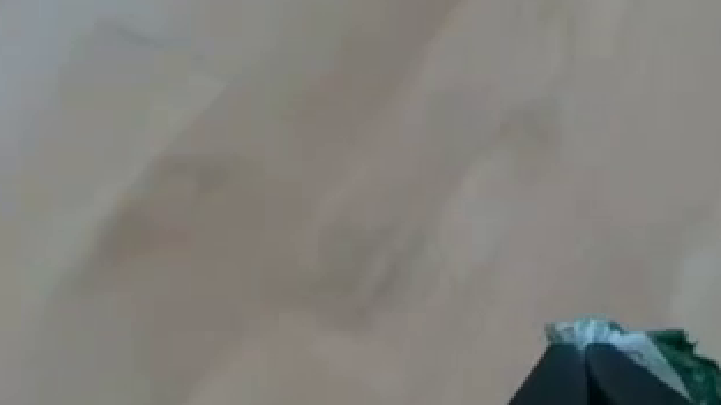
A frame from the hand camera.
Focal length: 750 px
[request] Compared to point column 708, row 40, how much farther from the lens is point column 100, row 47, in m? Round it.
[reply] 0.04 m
[request] Compared to point column 441, row 208, how much farther from the lens is point column 293, row 24, in m? Round it.
[reply] 0.04 m
[request] I need to know which is nearer the camera, point column 298, row 297 or point column 466, row 24.
[reply] point column 298, row 297
[request] From where this photo was taken, how far away is point column 270, row 254, in m? Round it.
[reply] 0.21 m
